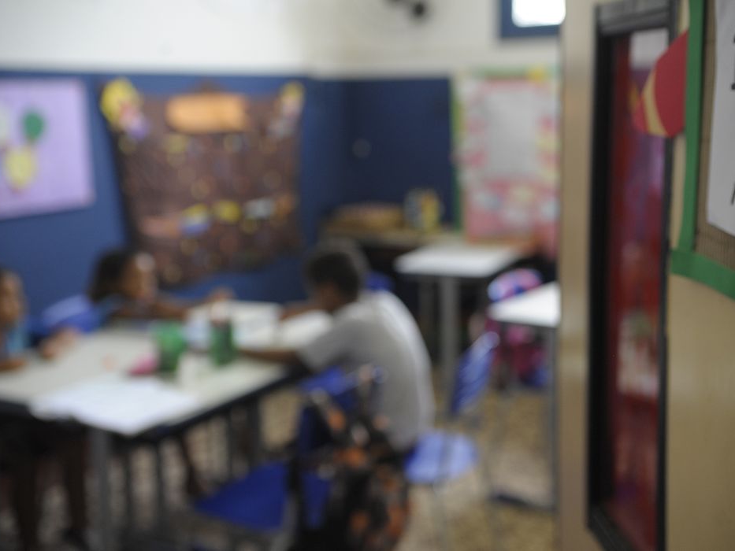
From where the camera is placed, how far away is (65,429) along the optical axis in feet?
11.3

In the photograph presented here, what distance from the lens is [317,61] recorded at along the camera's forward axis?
5.98 m

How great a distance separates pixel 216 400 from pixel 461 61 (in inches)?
145

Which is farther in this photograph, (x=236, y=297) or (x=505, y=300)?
(x=236, y=297)

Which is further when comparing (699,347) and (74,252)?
(74,252)

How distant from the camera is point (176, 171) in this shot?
190 inches

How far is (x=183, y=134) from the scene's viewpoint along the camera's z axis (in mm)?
4875

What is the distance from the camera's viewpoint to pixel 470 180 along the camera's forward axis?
5.65 metres

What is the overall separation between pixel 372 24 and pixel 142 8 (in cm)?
189

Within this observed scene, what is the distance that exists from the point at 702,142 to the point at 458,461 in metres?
2.01

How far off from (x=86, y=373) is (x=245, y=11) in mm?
2911

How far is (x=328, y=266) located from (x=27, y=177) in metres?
1.67

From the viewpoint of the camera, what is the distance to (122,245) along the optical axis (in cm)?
462

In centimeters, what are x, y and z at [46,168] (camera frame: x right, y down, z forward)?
(-145, -48, 413)

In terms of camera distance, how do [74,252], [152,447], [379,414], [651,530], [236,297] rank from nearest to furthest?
1. [651,530]
2. [379,414]
3. [152,447]
4. [74,252]
5. [236,297]

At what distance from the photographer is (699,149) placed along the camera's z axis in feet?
3.82

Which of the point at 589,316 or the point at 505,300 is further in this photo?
the point at 505,300

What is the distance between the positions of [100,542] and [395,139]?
3846 mm

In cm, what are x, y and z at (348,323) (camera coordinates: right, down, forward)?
(-6, 16, 302)

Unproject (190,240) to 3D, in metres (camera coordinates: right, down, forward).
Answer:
(-0.96, -0.19, 4.95)

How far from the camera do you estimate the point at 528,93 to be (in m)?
5.43

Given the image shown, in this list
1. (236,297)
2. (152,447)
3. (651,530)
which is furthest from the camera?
(236,297)

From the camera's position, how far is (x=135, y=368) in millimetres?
3037
